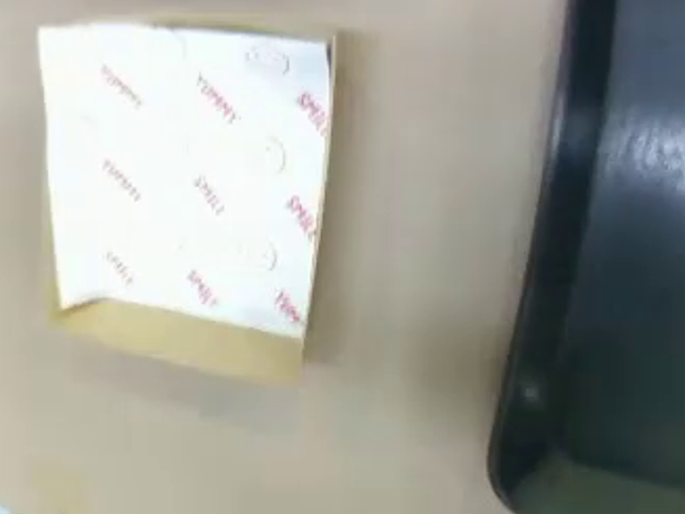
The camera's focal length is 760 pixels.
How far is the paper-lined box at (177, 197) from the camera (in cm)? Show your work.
True size ≈ 14.7 cm
Edges: (168, 358), (187, 27)
Apparent size = √((187 - 168)² + (358 - 27)²) = 332 px
Depth = focal length × true size / apparent size = 760 × 14.7 / 332 = 33.7 cm
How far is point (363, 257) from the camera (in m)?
0.312
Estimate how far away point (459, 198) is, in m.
0.291
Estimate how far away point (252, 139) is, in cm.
31.6
